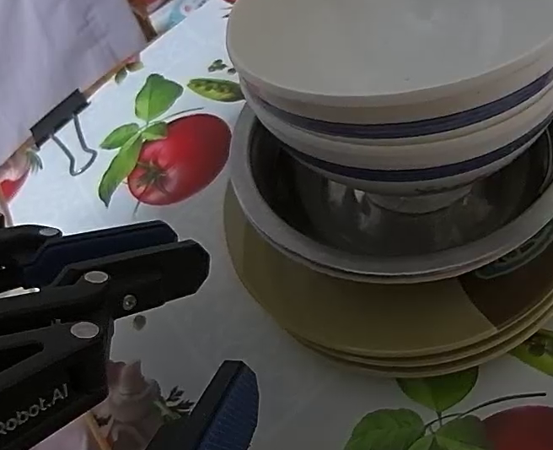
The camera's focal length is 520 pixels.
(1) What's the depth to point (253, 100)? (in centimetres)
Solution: 14.8 cm, roughly.
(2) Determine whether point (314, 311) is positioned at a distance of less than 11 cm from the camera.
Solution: Nope
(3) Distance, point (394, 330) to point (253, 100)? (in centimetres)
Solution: They're about 8.4 cm apart.
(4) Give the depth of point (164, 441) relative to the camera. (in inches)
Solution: The depth is 3.5 in.
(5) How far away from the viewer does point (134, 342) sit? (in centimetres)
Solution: Roughly 23.2 cm.
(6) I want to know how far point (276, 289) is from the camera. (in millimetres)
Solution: Looks like 186 mm.
